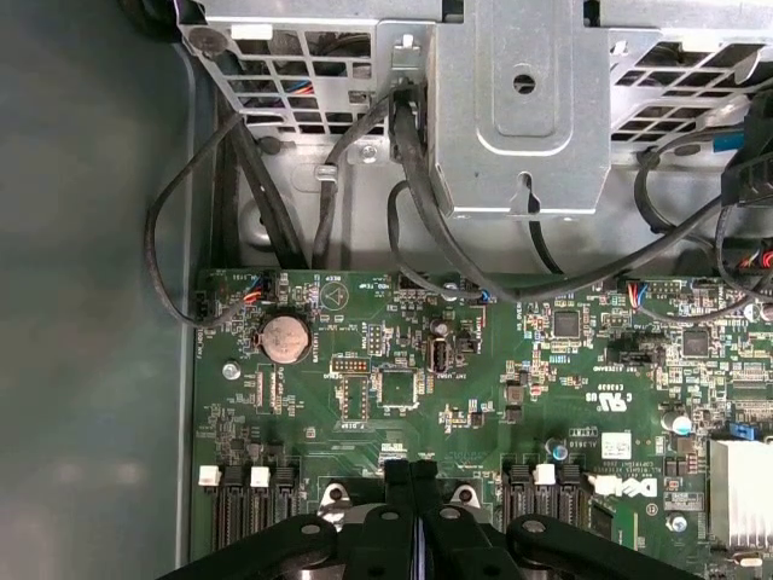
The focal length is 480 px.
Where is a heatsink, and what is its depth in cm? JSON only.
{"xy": [742, 464], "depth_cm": 20.1}
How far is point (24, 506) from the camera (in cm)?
11.1
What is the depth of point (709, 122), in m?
0.193
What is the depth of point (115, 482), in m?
0.151
